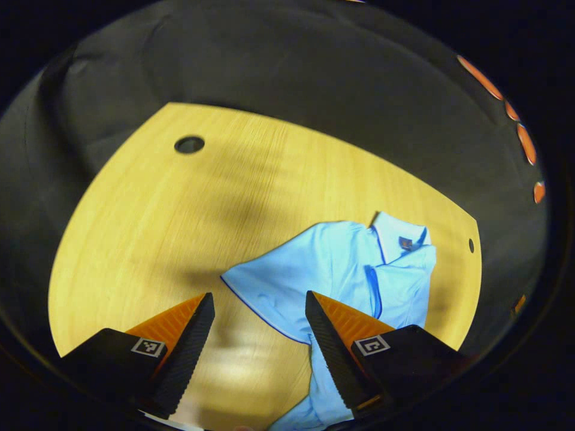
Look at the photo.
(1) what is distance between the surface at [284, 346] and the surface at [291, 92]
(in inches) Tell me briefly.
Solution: 17.9 inches
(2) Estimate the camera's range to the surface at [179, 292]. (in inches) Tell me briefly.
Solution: Roughly 7.1 inches from the viewpoint.
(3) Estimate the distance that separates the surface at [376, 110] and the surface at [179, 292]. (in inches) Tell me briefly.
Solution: It's about 17.9 inches.
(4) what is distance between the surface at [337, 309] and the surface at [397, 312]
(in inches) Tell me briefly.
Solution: Around 8.1 inches, point to point.
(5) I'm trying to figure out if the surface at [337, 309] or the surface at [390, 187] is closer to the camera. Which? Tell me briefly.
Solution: Looks like the surface at [337, 309].
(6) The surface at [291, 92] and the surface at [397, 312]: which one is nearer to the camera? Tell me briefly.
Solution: The surface at [397, 312], by the look of it.
